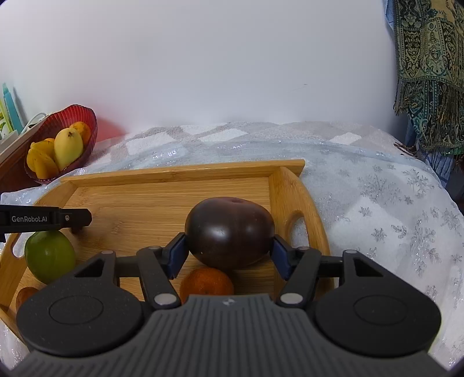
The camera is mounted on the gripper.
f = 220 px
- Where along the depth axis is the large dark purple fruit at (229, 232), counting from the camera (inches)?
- 4.5 inches
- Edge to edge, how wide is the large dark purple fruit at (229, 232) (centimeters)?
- 5.4 centimeters
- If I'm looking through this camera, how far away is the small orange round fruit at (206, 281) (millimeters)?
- 126 millimeters
